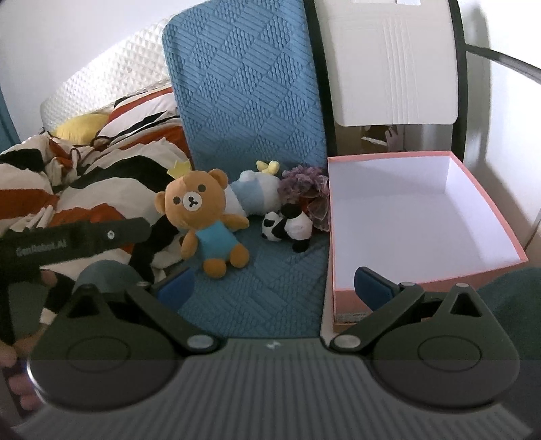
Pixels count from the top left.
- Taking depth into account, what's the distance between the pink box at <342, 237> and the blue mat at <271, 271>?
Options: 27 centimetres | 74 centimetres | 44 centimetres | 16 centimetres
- 16 centimetres
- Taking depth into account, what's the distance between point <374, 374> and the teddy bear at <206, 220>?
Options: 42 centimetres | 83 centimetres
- 42 centimetres
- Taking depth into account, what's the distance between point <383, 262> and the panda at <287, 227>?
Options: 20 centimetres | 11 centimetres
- 20 centimetres
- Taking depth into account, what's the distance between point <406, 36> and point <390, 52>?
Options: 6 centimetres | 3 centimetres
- 6 centimetres
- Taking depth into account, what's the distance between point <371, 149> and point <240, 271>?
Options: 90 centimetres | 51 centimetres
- 90 centimetres
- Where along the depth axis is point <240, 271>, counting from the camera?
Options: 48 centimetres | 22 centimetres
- 48 centimetres
